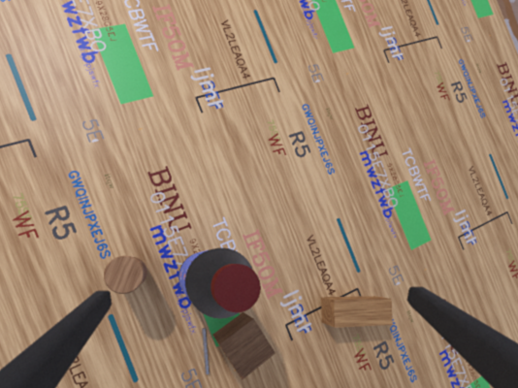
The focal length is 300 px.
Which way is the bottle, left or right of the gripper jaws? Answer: left
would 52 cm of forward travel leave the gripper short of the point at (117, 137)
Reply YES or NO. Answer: NO
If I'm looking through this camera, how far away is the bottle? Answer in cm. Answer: approximately 18.7 cm
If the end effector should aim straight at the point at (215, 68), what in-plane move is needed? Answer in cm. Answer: 3.1 cm to the left; 14.5 cm up
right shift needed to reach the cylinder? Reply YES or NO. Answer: NO
